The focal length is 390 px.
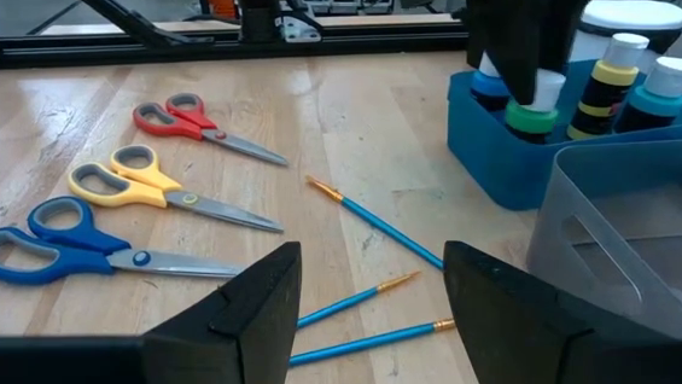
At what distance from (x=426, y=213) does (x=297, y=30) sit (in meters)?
0.38

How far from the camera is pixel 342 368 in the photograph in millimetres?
211

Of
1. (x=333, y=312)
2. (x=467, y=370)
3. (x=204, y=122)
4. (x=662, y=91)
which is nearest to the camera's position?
(x=467, y=370)

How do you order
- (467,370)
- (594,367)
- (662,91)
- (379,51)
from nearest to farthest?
(594,367), (467,370), (662,91), (379,51)

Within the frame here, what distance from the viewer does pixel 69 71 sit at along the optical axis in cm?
50.6

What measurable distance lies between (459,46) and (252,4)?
0.994ft

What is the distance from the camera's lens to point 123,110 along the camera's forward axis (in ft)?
1.41

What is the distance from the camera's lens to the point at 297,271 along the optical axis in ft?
0.31

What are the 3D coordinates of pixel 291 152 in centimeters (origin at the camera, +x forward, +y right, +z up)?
(37.1, -4.7, 3.7)

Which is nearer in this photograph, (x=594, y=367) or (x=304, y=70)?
(x=594, y=367)

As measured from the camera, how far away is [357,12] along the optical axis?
203.9 cm

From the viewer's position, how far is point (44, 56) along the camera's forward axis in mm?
507

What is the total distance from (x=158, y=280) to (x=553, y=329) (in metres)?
0.25

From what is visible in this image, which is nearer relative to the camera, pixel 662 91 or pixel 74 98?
pixel 662 91

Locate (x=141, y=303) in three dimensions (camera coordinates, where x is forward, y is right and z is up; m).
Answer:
(0.239, -0.124, -0.069)

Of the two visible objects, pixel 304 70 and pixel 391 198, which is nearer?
pixel 391 198

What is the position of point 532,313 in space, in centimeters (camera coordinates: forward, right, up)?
(6.7, 3.3, -2.1)

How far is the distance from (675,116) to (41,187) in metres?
0.51

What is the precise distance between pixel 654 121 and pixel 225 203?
33.8 centimetres

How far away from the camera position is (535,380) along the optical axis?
0.219 ft

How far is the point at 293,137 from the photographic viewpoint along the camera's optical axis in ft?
1.29

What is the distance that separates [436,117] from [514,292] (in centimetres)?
37.4

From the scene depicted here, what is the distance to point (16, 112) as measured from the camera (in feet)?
1.38
